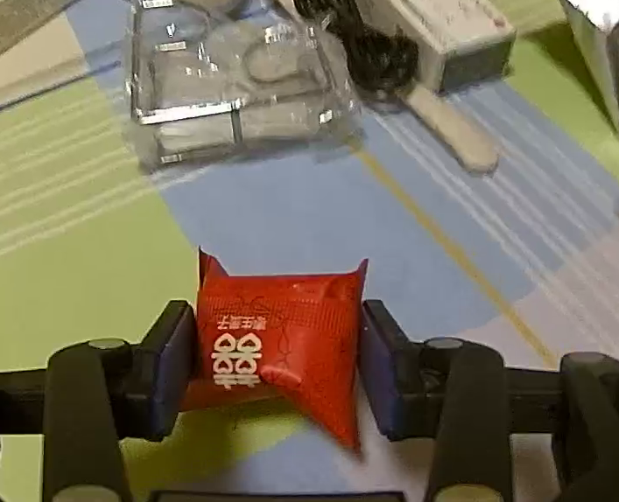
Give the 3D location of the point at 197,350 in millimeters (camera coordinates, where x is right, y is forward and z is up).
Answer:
(-25, 148, -23)

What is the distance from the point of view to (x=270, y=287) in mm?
156

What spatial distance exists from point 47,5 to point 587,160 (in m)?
0.246

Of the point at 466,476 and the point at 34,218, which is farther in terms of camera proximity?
the point at 34,218

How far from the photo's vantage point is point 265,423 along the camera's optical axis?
0.588ft

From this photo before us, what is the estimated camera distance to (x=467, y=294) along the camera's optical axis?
0.205 meters

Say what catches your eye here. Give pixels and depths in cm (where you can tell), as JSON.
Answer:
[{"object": "black cable", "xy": [360, 29]}, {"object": "clear plastic tray", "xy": [230, 83]}, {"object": "red packet", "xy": [272, 354], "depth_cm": 14.7}]

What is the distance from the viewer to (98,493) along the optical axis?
0.065 m

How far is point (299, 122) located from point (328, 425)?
11.9 centimetres

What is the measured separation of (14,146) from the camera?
235 millimetres

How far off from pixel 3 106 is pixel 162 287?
0.376ft

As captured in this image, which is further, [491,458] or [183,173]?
[183,173]

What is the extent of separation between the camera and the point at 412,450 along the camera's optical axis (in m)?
0.176

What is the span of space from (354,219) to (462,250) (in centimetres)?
3.8

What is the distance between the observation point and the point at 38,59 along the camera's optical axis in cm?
26.2

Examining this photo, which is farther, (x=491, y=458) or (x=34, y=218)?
(x=34, y=218)

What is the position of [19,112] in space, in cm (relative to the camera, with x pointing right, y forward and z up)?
(-11.9, 24.5, 5.4)

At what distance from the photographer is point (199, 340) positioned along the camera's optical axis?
0.149 m
